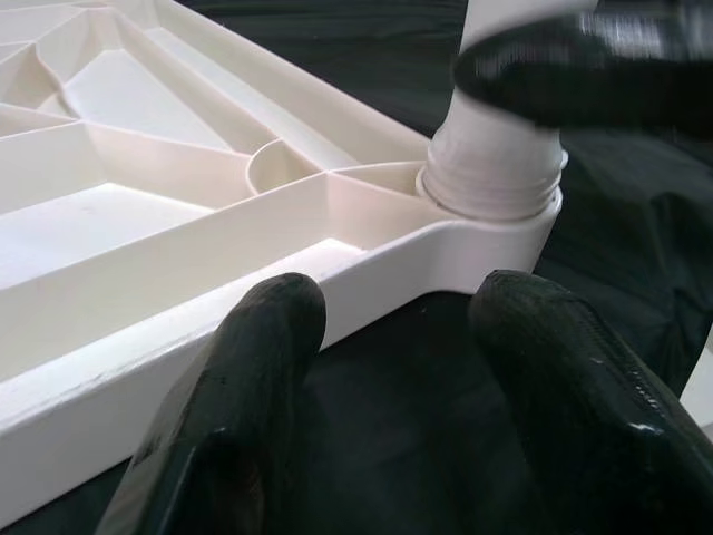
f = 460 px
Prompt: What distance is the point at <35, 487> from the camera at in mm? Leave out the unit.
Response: 91

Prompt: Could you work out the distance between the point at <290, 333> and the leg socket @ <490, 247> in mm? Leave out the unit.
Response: 82

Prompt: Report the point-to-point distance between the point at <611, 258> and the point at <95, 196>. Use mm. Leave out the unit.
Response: 205

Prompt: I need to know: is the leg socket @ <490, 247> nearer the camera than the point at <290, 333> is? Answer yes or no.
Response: No

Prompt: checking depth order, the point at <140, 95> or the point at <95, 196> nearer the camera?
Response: point at <95, 196>

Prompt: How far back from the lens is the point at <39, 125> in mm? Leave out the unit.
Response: 193

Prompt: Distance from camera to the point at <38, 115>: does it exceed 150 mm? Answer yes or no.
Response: Yes

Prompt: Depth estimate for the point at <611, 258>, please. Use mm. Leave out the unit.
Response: 170

